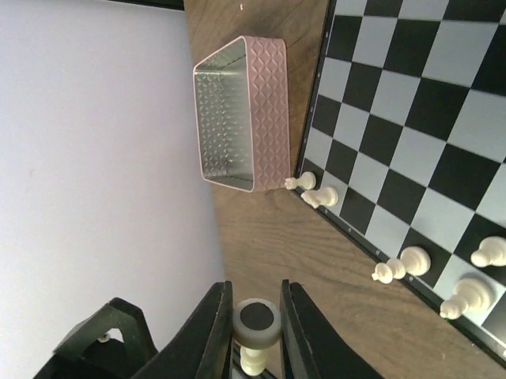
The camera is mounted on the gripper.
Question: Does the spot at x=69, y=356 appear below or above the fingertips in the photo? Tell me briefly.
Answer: The spot at x=69, y=356 appears below the fingertips in the photo.

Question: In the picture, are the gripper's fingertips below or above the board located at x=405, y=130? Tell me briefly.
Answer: The gripper's fingertips appear below the board located at x=405, y=130 in the picture.

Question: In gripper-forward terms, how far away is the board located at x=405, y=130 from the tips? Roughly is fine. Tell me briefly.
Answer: Roughly 139mm ahead of the tips.

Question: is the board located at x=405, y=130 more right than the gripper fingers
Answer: yes

